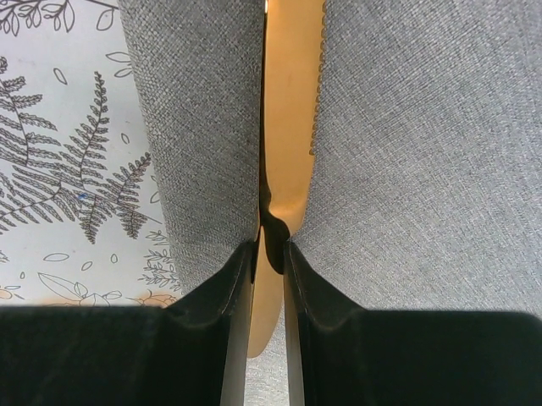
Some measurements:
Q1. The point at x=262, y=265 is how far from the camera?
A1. The point at x=262, y=265 sits about 143 mm away.

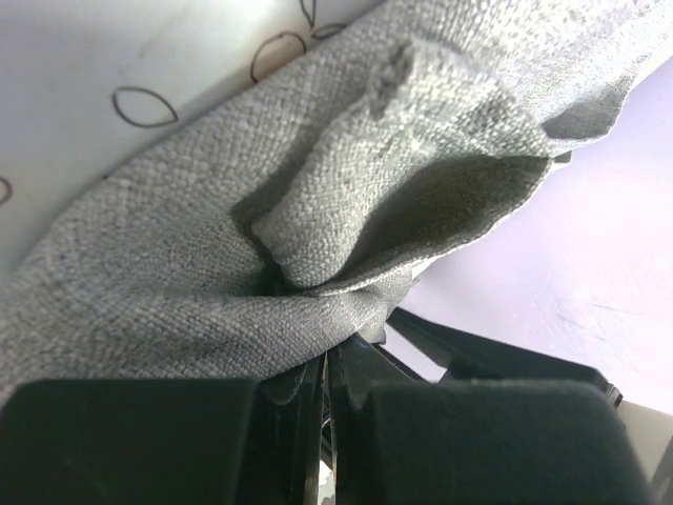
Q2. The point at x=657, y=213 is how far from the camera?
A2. The point at x=657, y=213 sits about 489 mm away.

